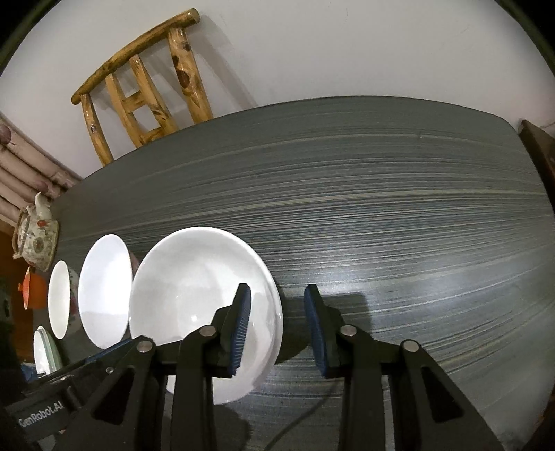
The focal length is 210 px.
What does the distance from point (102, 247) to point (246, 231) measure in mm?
160

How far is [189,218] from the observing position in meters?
0.213

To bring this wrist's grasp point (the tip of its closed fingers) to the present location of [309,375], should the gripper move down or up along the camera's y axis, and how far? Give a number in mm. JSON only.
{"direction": "down", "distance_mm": 74}

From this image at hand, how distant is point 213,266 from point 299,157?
0.135 metres

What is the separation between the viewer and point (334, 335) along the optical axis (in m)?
0.075

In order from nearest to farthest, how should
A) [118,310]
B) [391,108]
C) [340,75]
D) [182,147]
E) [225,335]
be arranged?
[225,335], [118,310], [391,108], [182,147], [340,75]

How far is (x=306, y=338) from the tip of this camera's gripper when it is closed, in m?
0.053

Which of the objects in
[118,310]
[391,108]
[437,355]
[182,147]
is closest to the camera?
[437,355]

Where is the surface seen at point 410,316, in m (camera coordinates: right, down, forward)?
(0.106, 0.065, 0.137)

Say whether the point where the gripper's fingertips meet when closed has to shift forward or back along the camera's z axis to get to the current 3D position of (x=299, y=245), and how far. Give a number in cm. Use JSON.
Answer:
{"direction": "forward", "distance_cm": 4.8}

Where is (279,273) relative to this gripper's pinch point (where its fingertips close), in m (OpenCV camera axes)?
(0.000, -0.005, 0.044)

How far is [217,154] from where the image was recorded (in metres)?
0.236

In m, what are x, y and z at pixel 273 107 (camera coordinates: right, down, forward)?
(-0.004, -0.167, 0.245)

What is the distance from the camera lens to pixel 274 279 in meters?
0.172

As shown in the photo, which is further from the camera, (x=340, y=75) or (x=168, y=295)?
(x=340, y=75)

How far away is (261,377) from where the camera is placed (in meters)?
0.098

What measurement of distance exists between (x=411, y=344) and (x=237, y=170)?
215 millimetres

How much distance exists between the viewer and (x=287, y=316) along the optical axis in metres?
0.160

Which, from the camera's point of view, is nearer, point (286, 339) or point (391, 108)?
point (286, 339)

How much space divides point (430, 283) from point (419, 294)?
1.4 cm

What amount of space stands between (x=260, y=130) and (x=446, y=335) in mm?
287

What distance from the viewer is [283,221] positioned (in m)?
0.188

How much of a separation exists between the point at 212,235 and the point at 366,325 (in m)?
0.131

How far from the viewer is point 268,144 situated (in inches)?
8.77

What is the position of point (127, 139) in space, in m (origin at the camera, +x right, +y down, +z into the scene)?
(-0.485, -0.307, 0.518)

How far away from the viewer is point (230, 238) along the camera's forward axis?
0.425 feet

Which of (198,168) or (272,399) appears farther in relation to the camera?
(198,168)
